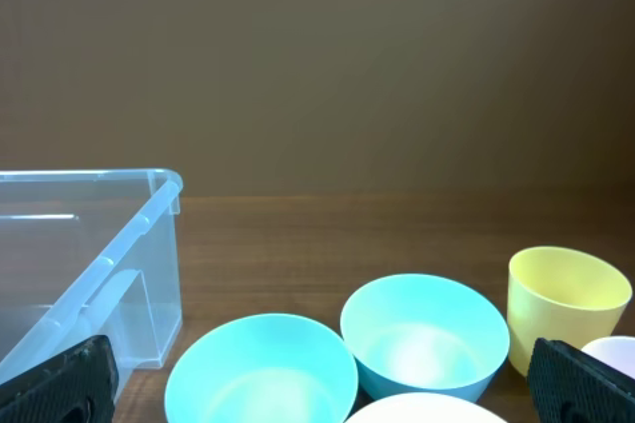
Moving the yellow cup which way, right or left, would make it less off-centre in the picture?
=> left
Suppose the image is mirrored across its vertical midline. Is the yellow cup then right or left of centre?
=> left
